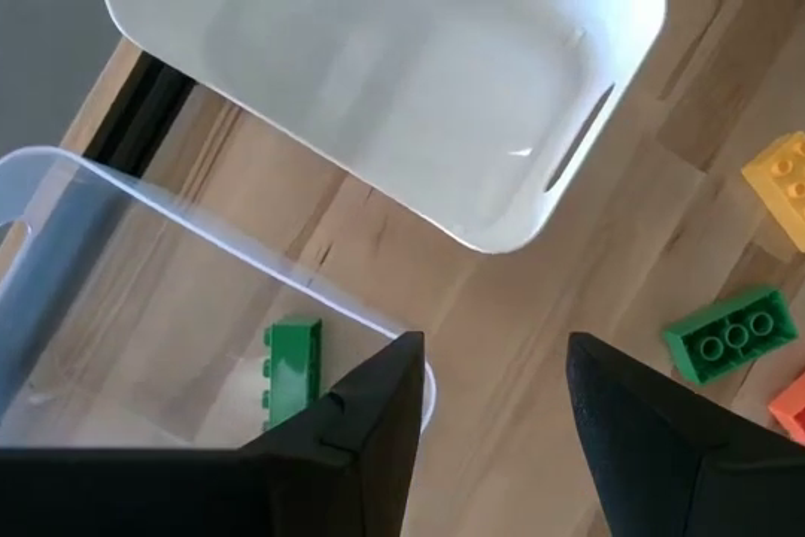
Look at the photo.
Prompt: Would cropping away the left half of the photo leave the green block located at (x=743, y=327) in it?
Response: yes

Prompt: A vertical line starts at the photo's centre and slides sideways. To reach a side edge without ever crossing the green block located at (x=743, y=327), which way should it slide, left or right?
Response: left

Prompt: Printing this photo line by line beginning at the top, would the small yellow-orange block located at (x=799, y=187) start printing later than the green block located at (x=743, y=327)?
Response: no

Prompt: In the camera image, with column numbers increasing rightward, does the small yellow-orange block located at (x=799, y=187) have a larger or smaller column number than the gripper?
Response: larger

